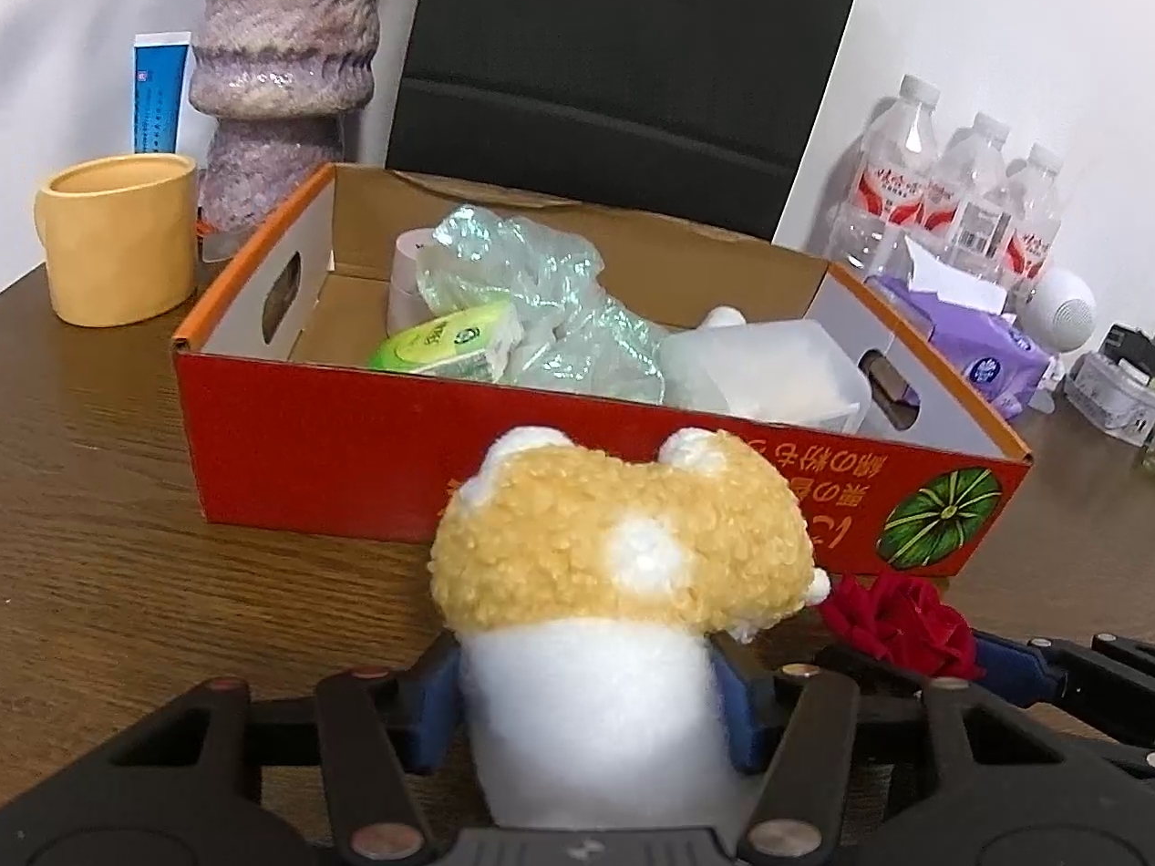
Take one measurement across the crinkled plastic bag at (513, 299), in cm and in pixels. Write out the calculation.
Physical size ~ 11.6 cm
Endpoints: (418, 277), (663, 335)
Size in the image = sqrt((663 - 418)**2 + (335 - 277)**2) = 252 px
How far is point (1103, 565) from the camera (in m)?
0.349
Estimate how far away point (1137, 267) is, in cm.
54.1
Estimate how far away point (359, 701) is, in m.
0.092
